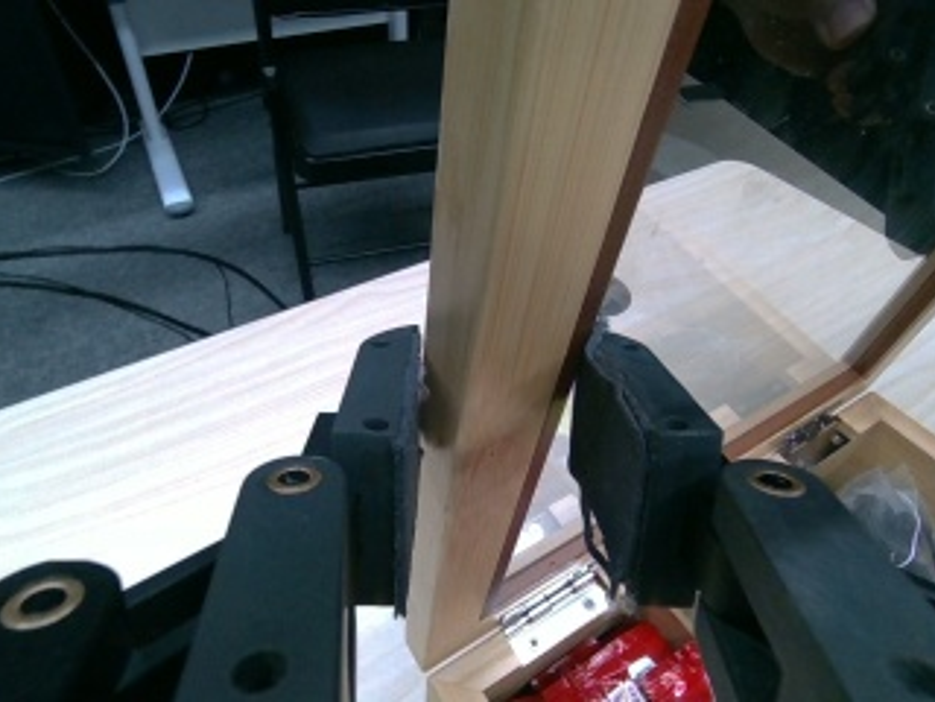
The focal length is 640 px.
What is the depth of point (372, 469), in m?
0.08
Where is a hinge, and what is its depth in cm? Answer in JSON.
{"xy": [565, 606], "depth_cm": 20.7}
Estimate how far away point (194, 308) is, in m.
1.35
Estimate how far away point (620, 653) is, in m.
0.20
